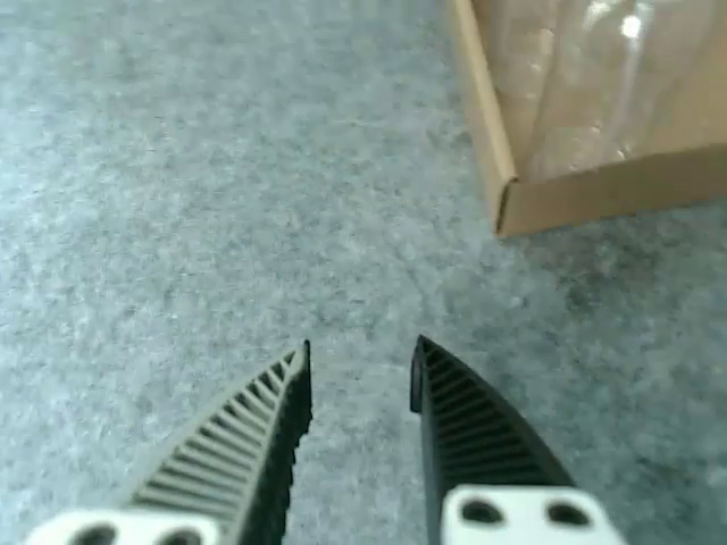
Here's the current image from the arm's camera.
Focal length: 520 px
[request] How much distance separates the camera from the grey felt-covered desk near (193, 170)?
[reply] Around 228 millimeters.
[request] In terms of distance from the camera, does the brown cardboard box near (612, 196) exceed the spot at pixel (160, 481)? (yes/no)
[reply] Yes.
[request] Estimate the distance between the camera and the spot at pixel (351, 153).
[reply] Around 219 millimeters.
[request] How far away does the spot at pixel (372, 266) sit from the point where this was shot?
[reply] Around 209 millimeters.
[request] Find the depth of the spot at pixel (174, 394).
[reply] Around 209 millimeters.
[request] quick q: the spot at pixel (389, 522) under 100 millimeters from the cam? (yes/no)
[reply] No.
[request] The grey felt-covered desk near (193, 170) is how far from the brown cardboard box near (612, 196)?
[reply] Around 170 millimeters.
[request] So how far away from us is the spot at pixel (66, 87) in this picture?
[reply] Around 244 millimeters.
